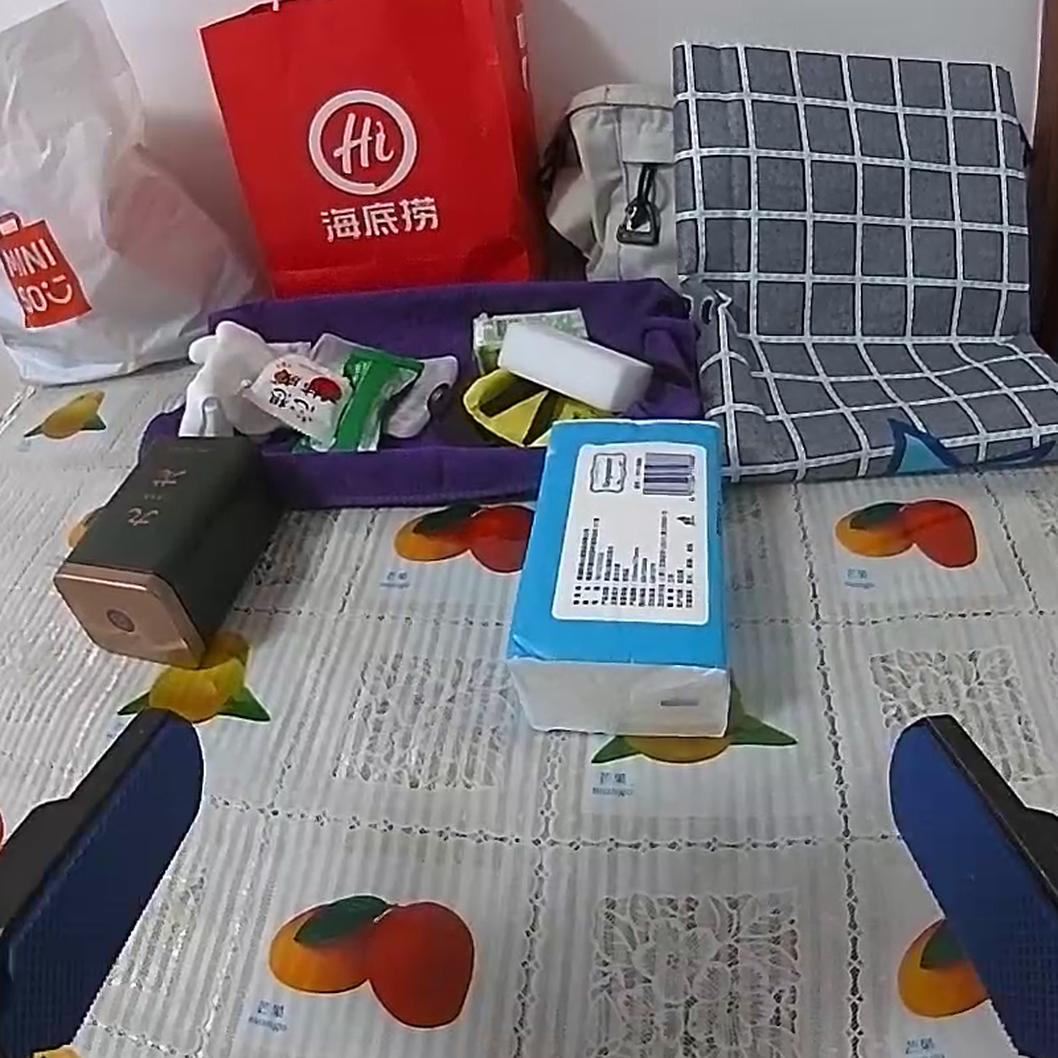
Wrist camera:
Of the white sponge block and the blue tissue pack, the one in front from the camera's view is the blue tissue pack.
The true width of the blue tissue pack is 9 cm.
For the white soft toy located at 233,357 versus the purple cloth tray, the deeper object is the purple cloth tray.
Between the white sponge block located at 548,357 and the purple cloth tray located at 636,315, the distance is 14 cm.
